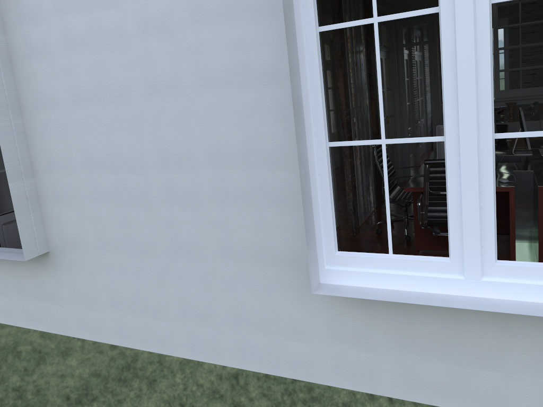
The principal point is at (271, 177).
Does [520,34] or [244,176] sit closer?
[244,176]

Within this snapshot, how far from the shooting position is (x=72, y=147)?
3.22 metres

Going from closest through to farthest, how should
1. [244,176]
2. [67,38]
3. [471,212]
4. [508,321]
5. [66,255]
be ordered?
1. [471,212]
2. [508,321]
3. [244,176]
4. [67,38]
5. [66,255]

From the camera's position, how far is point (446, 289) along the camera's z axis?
2.17 m

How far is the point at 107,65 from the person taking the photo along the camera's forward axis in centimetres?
293

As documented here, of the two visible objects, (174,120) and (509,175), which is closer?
(174,120)

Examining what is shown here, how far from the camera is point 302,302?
268 cm

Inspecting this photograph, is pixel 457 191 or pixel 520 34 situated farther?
pixel 520 34

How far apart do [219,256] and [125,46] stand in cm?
139

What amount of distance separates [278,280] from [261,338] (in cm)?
43

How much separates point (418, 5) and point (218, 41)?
555cm

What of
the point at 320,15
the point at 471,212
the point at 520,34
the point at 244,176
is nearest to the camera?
the point at 471,212

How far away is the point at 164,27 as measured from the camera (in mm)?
2693

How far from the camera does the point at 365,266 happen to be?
7.66 ft

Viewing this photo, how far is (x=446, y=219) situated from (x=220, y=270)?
79.9 inches

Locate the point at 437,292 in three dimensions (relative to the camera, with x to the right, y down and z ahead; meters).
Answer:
(0.77, 0.54, 2.19)

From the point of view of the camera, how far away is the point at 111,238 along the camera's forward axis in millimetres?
3240

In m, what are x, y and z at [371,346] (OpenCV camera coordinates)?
(0.54, 0.92, 2.55)

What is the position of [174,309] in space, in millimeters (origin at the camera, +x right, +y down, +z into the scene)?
(-644, 882, 3124)

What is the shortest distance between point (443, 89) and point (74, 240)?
2715 mm

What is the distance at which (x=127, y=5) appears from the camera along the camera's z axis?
2.77m

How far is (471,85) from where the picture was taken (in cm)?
194

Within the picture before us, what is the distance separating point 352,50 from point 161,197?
3.34 metres
